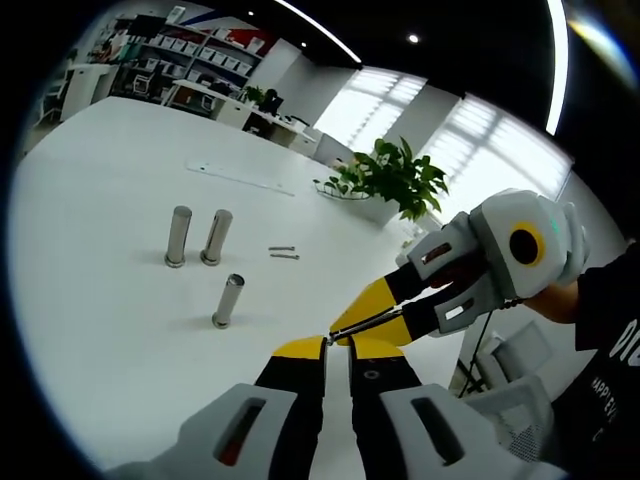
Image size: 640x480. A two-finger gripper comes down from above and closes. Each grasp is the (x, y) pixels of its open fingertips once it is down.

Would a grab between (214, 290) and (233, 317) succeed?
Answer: Yes

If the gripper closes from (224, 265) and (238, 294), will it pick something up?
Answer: No

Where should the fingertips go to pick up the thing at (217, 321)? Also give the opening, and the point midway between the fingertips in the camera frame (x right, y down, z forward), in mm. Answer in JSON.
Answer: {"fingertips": [[209, 292], [246, 310]], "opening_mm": 36, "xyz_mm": [-90, 50, 161]}

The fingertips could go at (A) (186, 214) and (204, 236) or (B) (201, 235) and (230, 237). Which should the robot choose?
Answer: B

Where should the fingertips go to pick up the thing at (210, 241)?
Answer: [[200, 230], [233, 243]]

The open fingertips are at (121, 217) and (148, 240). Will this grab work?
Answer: No

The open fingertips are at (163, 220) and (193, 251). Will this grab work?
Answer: Yes

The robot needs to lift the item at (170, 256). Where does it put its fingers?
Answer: [[159, 232], [196, 240]]

